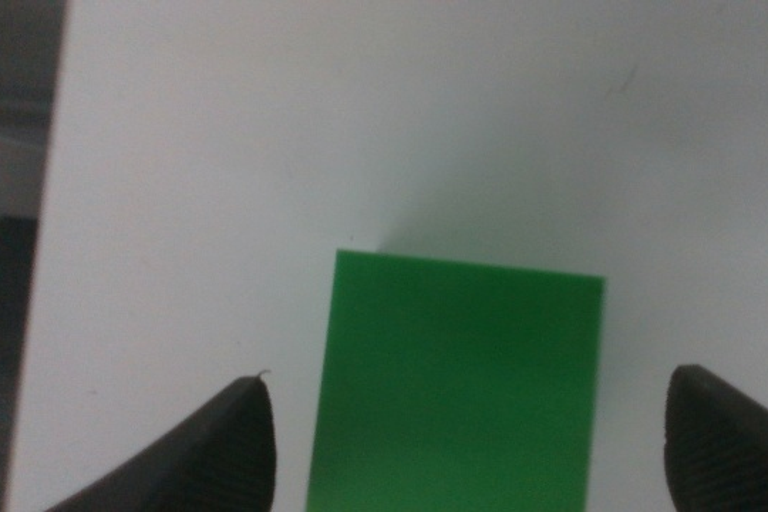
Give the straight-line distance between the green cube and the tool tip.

Approximately 1.8cm

